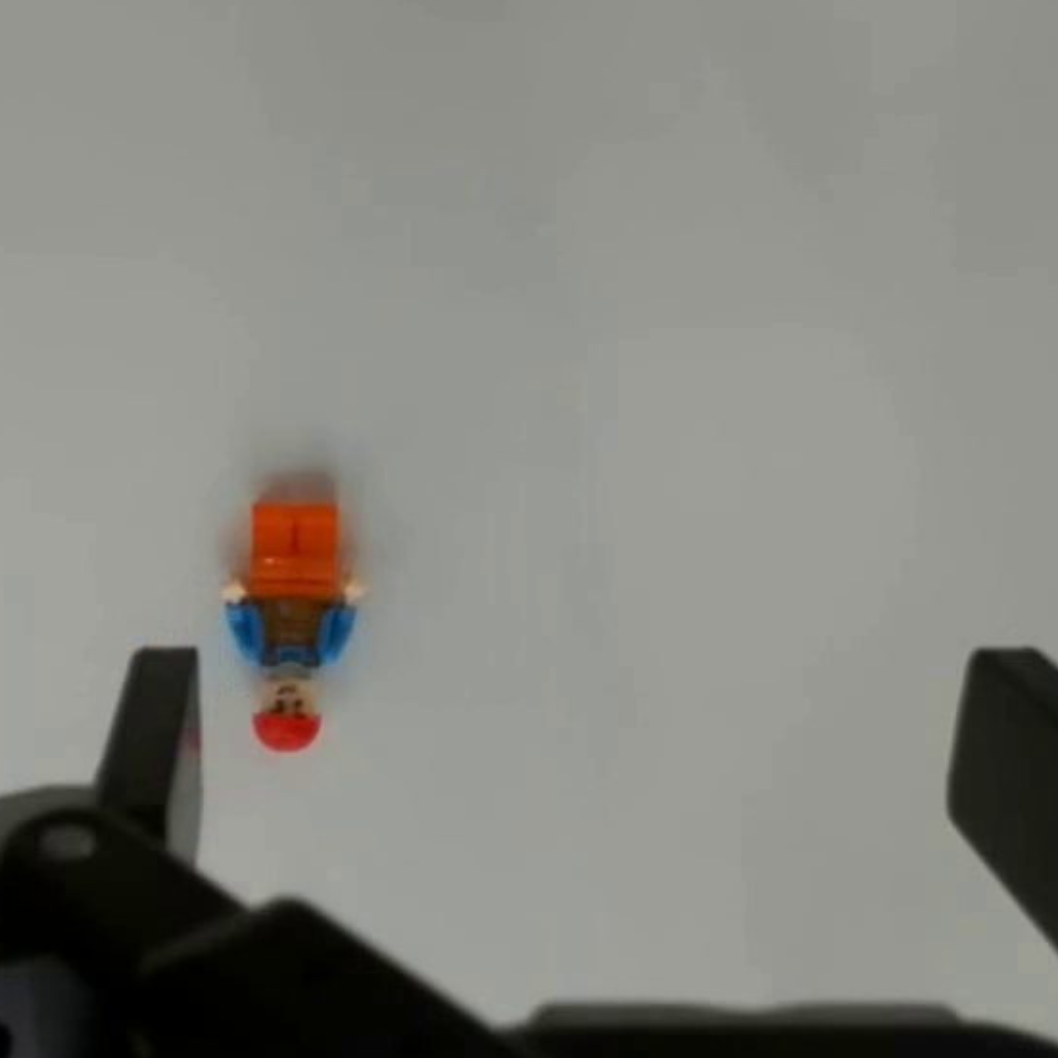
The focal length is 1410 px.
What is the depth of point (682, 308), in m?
0.258
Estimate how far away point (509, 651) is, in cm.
26.0
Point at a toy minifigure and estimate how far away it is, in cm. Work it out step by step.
Pixel: (288, 601)
Opposite edges: (257, 704), (324, 504)
Apparent span = √((324 − 257)² + (704 − 504)²) = 211 px
Physical span ≈ 3.8 cm
Distance from the camera = focal length × physical span ÷ apparent span = 1410 × 3.8 ÷ 211 = 25.4 cm
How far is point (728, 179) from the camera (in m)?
0.258
